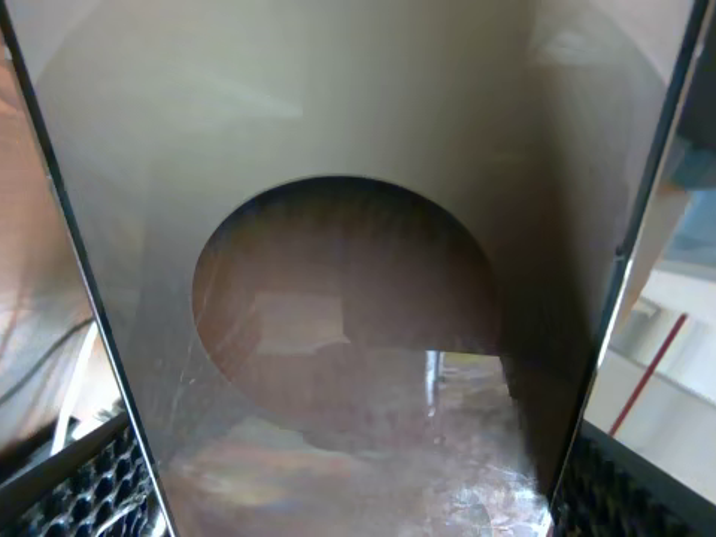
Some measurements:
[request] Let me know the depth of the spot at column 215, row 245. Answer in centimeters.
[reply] 7.9 cm.
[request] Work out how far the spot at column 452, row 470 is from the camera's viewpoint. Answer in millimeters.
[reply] Depth: 93 mm.
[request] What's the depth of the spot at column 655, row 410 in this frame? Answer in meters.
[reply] Somewhere near 2.060 m.
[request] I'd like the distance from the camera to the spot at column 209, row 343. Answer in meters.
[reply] Depth: 0.085 m.
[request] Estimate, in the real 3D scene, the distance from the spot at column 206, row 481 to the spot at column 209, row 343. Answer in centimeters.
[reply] Estimated: 3.2 cm.
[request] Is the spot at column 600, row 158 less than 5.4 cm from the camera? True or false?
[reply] False
